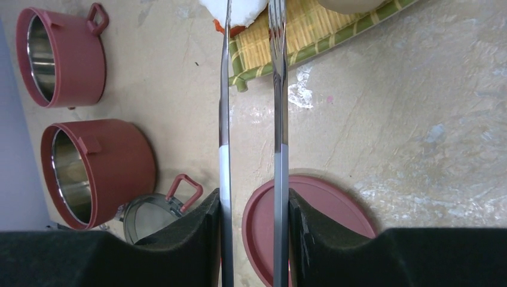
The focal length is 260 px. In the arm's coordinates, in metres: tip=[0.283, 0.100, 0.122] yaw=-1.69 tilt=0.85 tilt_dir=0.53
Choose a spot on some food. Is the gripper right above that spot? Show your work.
Food: pixel (243, 12)
Where the gripper would land: (324, 159)
Error right in the image ≈ -0.053 m
Error up in the image ≈ 0.123 m
Image right, in the arm's axes = (cos(yaw), sin(yaw)) = (cos(-1.69), sin(-1.69)) = (-0.119, -0.993)
Image up, in the arm's axes = (-sin(yaw), cos(yaw)) = (0.993, -0.119)
Move = error right × image right + error up × image up = -0.053 × (-0.119, -0.993) + 0.123 × (0.993, -0.119) = (0.128, 0.038) m
Target = tip + move = (0.283, 0.100) + (0.128, 0.038) = (0.411, 0.138) m
Distance to move = √(0.128² + 0.038²) = 0.134 m
Lined up (within 0.02 m)? 0.134 ≥ 0.02, so no
